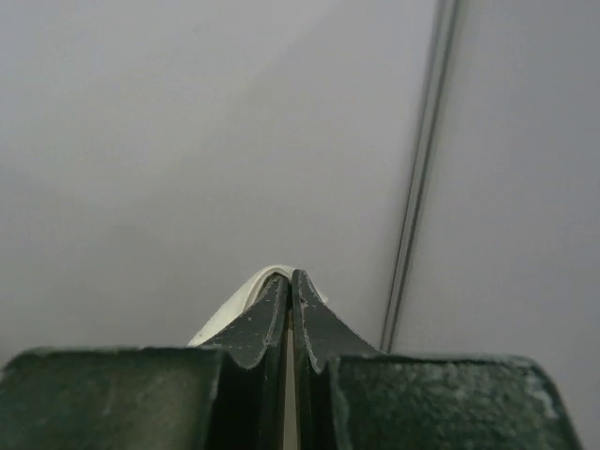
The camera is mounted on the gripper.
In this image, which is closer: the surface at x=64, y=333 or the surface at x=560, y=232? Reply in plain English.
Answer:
The surface at x=560, y=232 is in front.
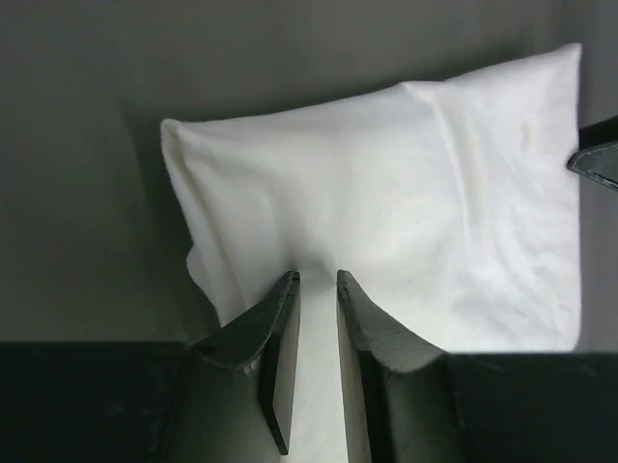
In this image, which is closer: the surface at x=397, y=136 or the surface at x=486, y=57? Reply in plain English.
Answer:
The surface at x=397, y=136 is in front.
